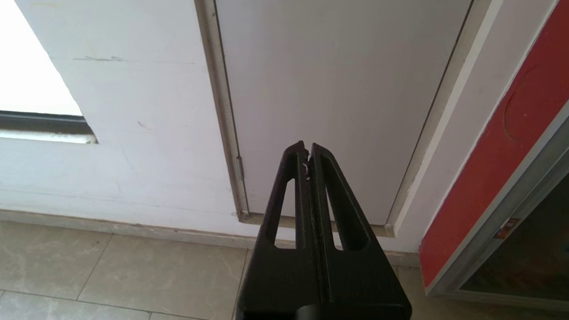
From the camera's point of view, is the pale tiled floor at (87,266) or point (479,64) farther away?

the pale tiled floor at (87,266)

Distance of point (449,137) from the lens?

about 757 mm

closer to camera: point (393,100) or point (417,286)?

point (393,100)

Given point (504,33) and point (384,207), return the one farther from the camera.

point (384,207)

Compute the depth of point (214,316) in camera coordinates.

about 1056 mm

Compute the norm of the vector from point (384,207) to the pale tiled floor at (87,266).

about 1110 mm

